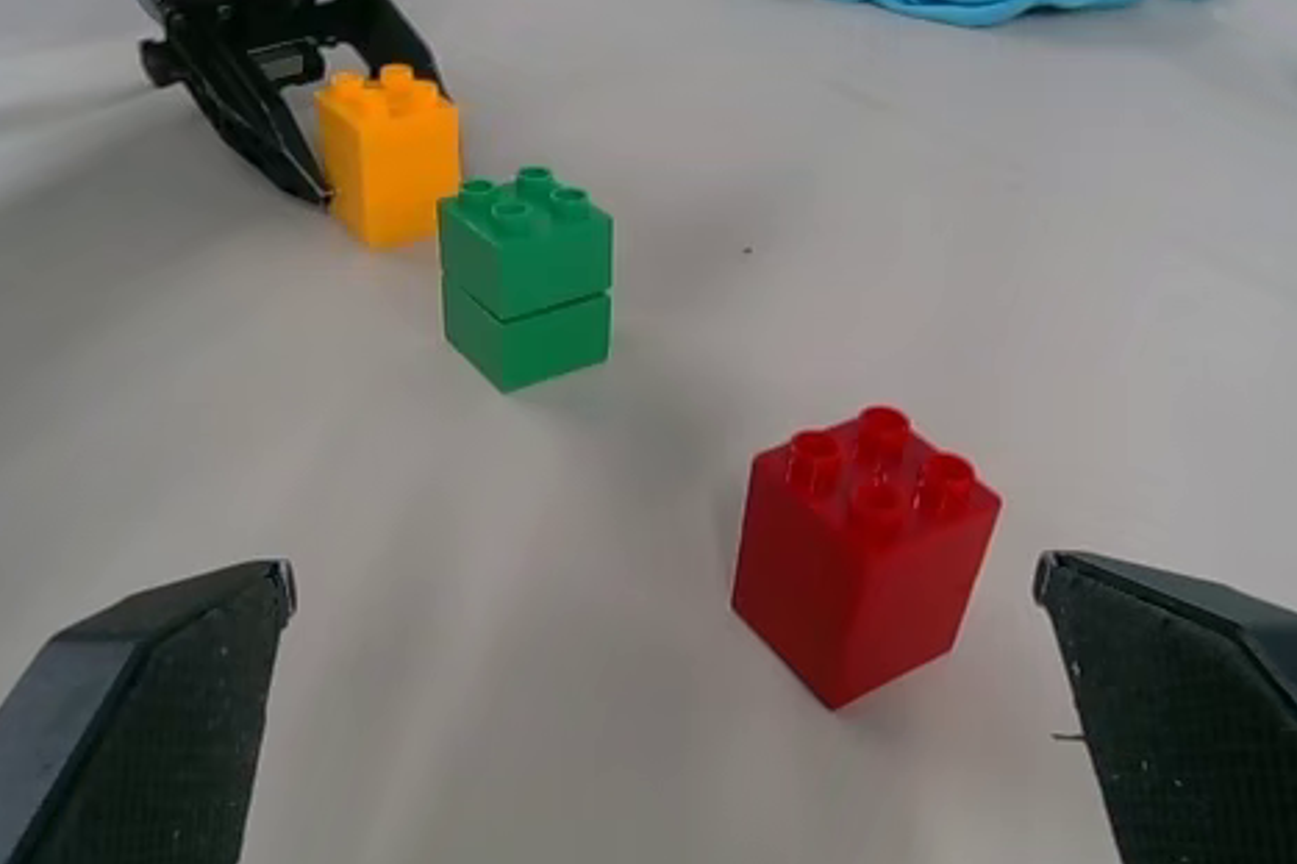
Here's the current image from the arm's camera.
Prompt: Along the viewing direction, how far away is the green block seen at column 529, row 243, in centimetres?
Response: The depth is 24.6cm.

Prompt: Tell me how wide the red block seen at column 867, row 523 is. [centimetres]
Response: Looks like 4.7cm.

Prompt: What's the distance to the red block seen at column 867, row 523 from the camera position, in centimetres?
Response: Depth: 17.4cm.

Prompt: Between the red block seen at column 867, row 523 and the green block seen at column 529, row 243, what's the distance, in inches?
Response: The distance is about 4.4in.

